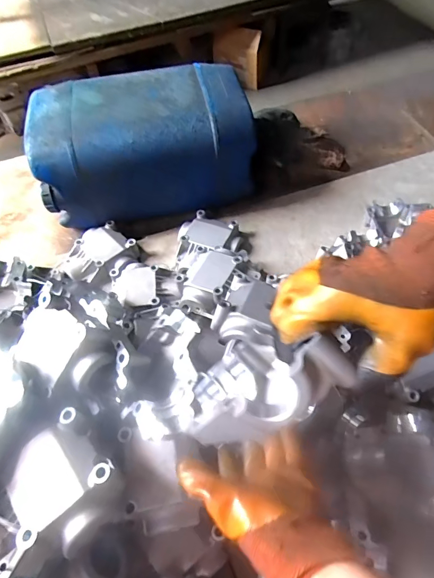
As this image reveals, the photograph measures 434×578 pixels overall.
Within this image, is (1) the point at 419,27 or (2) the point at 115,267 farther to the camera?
(1) the point at 419,27

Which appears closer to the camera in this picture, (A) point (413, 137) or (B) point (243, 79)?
(A) point (413, 137)

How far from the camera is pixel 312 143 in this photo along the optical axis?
96.2 cm

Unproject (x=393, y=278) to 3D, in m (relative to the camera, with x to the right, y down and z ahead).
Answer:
(0.111, -0.007, 0.246)

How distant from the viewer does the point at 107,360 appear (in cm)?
45.8

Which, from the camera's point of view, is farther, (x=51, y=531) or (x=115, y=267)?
(x=115, y=267)

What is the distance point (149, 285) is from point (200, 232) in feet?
0.562

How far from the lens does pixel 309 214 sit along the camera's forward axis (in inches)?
34.90

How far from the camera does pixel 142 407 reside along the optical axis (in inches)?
17.69

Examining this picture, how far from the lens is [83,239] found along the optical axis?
2.696ft

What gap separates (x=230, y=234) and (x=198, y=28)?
1.261 metres

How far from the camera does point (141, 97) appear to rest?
0.781 metres

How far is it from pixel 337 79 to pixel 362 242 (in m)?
1.714

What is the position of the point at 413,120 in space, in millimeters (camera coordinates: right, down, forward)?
(536, -460, 1068)

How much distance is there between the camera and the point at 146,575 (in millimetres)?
450

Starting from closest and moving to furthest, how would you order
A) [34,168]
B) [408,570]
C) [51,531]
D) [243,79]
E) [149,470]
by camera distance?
[51,531], [149,470], [408,570], [34,168], [243,79]

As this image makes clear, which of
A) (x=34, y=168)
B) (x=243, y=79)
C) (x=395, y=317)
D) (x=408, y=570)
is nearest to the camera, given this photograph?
(x=395, y=317)

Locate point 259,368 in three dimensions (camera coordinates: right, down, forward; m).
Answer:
(0.039, 0.074, 0.362)

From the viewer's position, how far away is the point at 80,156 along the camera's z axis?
0.739 m

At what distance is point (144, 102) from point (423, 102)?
2.619ft

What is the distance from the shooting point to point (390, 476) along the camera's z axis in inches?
20.92

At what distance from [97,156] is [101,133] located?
4.1 cm

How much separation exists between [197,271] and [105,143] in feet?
0.971
